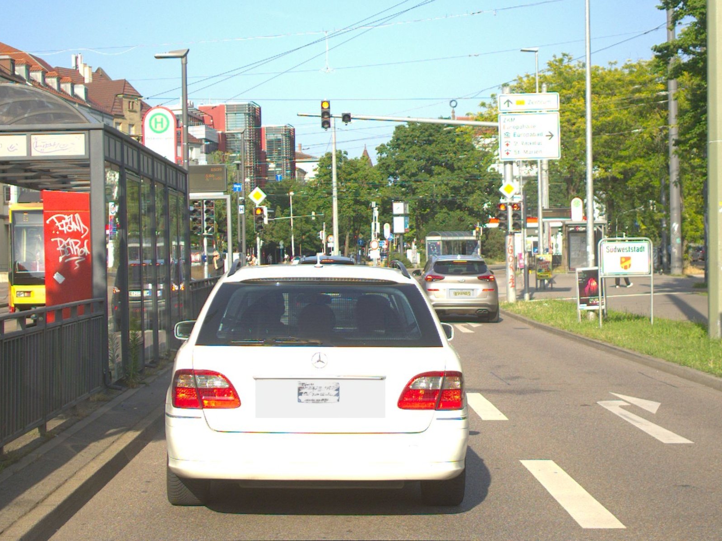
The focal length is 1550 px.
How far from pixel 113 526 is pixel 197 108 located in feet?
53.6

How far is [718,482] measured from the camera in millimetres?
10772

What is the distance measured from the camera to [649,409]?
53.0 ft

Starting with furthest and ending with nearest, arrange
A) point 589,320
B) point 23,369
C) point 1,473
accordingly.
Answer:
point 589,320
point 23,369
point 1,473

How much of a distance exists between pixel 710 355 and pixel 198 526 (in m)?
14.8

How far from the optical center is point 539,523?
29.4ft

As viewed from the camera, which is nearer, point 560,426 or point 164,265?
point 560,426

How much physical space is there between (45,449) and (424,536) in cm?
366

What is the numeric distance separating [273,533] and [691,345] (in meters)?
16.3

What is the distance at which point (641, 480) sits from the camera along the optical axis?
10.9 meters

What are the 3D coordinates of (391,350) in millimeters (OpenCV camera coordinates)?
(164, 420, 8220)

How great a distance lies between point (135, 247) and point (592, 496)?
7.18 meters

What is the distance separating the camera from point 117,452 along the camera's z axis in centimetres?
1123

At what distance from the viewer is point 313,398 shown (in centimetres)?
837

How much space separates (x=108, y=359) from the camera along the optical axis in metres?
14.1

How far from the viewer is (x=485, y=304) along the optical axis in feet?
119

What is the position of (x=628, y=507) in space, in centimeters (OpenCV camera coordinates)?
(166, 147, 966)

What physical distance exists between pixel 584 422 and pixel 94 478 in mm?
6280

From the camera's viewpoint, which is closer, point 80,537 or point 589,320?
point 80,537

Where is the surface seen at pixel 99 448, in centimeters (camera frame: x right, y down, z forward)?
(-192, 130, 1134)

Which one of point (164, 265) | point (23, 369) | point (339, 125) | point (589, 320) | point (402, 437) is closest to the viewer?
point (402, 437)

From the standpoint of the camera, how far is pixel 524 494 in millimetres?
10217

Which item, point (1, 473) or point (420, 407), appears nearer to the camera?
point (420, 407)
